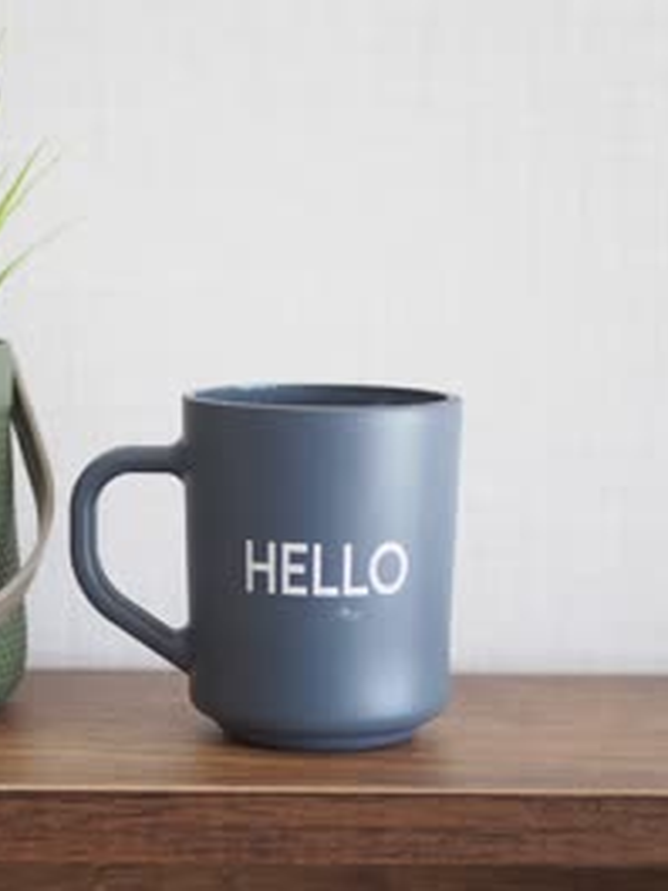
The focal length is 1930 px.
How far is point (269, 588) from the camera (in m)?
0.591
